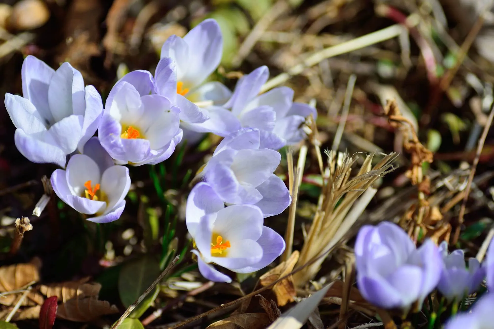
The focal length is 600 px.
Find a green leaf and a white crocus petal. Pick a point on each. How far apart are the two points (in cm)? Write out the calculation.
Green leaf: at (136, 278), depth: about 25.2 cm
White crocus petal: at (255, 165), depth: about 23.4 cm
Gap across the image: about 6.8 cm
Depth gap = 25.2 - 23.4 = 1.8 cm
Distance = sqrt(gap across the image^2 + depth gap^2) = sqrt(6.8^2 + 1.8^2) = 7.0 cm
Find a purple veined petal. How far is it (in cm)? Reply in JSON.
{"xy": [37, 85], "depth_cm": 24.4}
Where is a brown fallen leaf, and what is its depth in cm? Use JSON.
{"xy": [284, 284], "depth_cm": 24.5}
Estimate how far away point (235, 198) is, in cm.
22.6
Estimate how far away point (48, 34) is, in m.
0.355
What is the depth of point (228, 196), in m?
0.225
